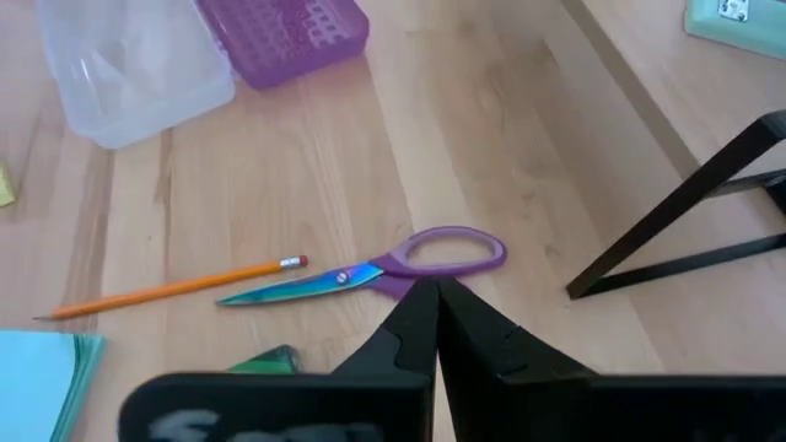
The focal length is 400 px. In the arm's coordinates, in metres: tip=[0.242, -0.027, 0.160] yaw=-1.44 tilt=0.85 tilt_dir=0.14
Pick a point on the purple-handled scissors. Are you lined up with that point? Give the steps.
Purple-handled scissors: pixel (386, 274)
Where the gripper would land if lowered vertically: (414, 372)
Gap right in the picture ≈ -0.020 m
Gap up in the picture ≈ 0.066 m
Picture right, in the arm's axes = (cos(yaw), sin(yaw)) = (cos(-1.44), sin(-1.44)) = (0.130, -0.991)
Picture up, in the arm's axes = (-sin(yaw), cos(yaw)) = (0.991, 0.130)
Move = gap right × picture right + gap up × picture up = -0.020 × (0.130, -0.991) + 0.066 × (0.991, 0.130) = (0.063, 0.028) m
New position = tip + move = (0.242, -0.027) + (0.063, 0.028) = (0.305, 0.001) m
Length of the move = √(0.063² + 0.028²) = 0.069 m
Lined up (within 0.02 m)? 0.069 ≥ 0.02, so no
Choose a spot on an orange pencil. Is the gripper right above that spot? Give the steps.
Orange pencil: pixel (145, 295)
Where the gripper would land if lowered vertically: (414, 372)
Gap right in the picture ≈ -0.189 m
Gap up in the picture ≈ 0.049 m
Picture right, in the arm's axes = (cos(yaw), sin(yaw)) = (cos(-1.44), sin(-1.44)) = (0.130, -0.991)
Picture up, in the arm's axes = (-sin(yaw), cos(yaw)) = (0.991, 0.130)
Move = gap right × picture right + gap up × picture up = -0.189 × (0.130, -0.991) + 0.049 × (0.991, 0.130) = (0.024, 0.194) m
New position = tip + move = (0.242, -0.027) + (0.024, 0.194) = (0.266, 0.167) m
Length of the move = √(0.024² + 0.194²) = 0.195 m
Lined up (within 0.02 m)? 0.195 ≥ 0.02, so no
